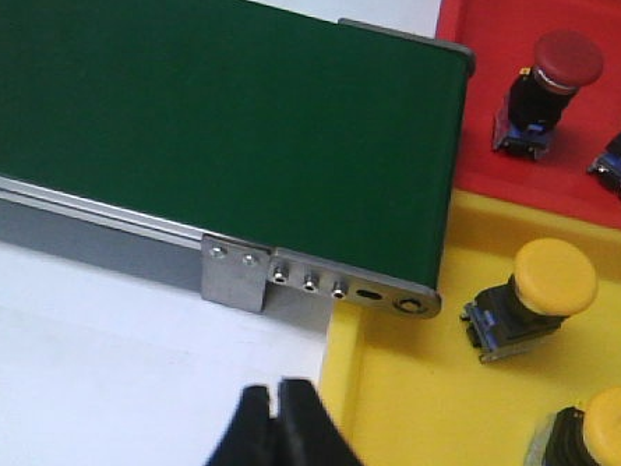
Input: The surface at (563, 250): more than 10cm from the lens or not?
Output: yes
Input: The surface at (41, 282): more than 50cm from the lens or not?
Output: no
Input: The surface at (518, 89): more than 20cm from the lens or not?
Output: yes
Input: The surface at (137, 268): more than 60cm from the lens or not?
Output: no
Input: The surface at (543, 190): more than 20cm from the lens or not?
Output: yes
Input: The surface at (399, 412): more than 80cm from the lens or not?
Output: no
